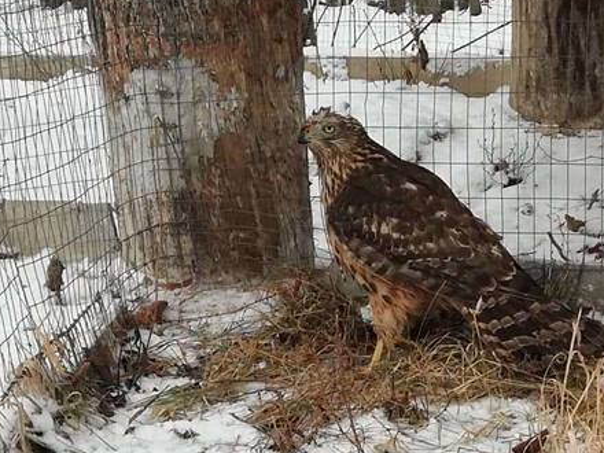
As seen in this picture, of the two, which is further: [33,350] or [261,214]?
[261,214]

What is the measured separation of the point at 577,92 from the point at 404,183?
285 centimetres

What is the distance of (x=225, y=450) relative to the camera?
386 centimetres

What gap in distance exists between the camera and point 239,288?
5372 millimetres

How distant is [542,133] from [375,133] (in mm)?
1160

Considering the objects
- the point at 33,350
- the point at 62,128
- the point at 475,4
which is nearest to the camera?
the point at 33,350

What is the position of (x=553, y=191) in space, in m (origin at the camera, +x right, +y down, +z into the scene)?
(1.46, -0.20, 6.53)

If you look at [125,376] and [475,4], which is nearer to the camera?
[125,376]

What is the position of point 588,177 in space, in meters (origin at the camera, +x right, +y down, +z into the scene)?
(1.67, -0.29, 6.56)

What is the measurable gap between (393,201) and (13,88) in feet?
5.02

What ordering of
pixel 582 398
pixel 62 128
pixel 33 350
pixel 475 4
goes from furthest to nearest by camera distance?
pixel 475 4 > pixel 62 128 > pixel 33 350 > pixel 582 398

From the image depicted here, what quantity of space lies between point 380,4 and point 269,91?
3.82m

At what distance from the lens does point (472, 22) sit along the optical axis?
8.15 meters

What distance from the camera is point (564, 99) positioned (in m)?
7.14

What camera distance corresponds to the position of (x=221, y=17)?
17.1 ft

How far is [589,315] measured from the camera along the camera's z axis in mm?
4866

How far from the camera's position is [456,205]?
15.4 feet

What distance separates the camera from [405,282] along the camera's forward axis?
4473 millimetres

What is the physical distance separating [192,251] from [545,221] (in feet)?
6.43

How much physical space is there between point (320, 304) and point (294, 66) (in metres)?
1.20

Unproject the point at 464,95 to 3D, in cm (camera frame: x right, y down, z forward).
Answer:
(115, -93, 800)

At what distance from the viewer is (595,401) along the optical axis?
363cm

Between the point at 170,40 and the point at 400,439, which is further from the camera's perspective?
the point at 170,40
